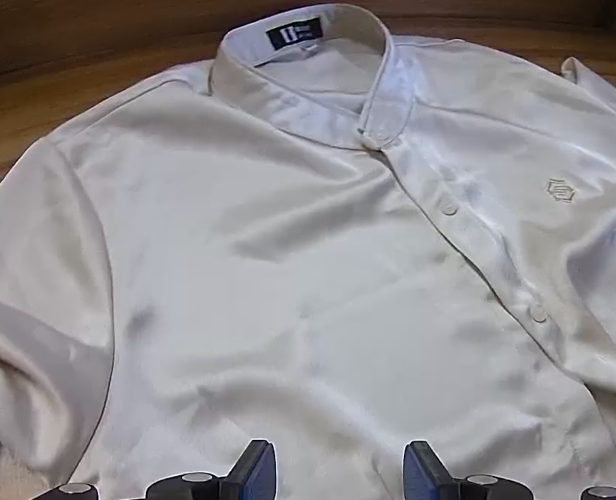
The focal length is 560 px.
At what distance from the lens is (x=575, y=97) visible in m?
0.41

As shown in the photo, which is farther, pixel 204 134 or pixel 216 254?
pixel 204 134

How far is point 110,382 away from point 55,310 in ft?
0.17

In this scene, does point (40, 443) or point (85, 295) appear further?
point (85, 295)

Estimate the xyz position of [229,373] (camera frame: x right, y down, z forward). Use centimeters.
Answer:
(-3.8, 5.8, 26.2)

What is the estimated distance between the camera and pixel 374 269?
0.31 meters

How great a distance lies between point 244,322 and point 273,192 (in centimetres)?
8.7

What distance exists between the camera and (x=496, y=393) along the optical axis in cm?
28.2

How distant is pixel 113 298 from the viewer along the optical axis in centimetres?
27.6

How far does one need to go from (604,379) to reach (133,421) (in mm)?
266

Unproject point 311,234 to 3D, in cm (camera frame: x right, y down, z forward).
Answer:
(0.2, -0.9, 32.0)

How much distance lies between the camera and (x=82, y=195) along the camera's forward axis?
311mm

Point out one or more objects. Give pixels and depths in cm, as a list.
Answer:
- desk (2,116): 36.2 cm

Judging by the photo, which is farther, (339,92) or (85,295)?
(339,92)

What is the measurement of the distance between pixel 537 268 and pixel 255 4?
31.1 centimetres

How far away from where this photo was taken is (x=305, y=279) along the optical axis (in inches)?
11.91

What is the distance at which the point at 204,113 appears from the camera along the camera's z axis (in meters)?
0.35

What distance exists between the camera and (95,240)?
0.963ft
